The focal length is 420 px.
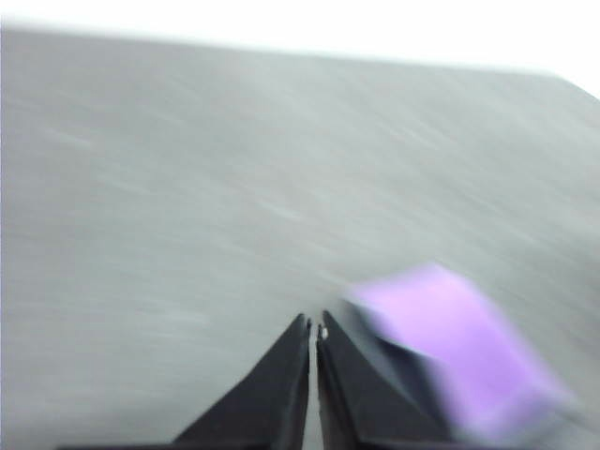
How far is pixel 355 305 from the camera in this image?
1.113ft

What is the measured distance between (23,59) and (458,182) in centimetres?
54.6

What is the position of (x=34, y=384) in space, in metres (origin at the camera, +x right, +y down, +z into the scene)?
(-0.158, 0.091, 0.242)

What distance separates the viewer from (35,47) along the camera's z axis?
1.770 feet

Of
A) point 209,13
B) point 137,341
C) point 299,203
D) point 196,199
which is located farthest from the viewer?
point 209,13

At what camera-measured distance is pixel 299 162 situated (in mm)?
478

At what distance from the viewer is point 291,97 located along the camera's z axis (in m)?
0.596

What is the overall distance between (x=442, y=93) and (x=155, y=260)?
587 millimetres

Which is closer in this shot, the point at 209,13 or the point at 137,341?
the point at 137,341

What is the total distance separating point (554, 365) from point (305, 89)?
0.470 metres

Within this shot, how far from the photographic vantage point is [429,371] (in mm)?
291

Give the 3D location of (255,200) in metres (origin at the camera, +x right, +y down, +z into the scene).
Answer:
(-0.055, -0.023, 0.411)

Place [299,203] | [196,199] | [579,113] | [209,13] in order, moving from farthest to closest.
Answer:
[579,113], [209,13], [299,203], [196,199]

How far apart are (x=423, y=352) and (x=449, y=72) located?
2.220 feet

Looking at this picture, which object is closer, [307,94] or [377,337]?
[377,337]

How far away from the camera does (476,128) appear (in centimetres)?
65.4

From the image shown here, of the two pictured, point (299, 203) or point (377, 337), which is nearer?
point (377, 337)

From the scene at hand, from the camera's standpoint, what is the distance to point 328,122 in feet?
1.864

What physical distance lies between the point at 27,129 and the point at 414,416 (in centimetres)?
46.6

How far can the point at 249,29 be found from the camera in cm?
66.4

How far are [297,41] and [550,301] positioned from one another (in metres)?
0.540

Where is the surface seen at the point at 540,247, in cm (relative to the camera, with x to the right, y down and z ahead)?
(24.2, 2.4, 45.5)

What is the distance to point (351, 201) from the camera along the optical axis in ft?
1.461
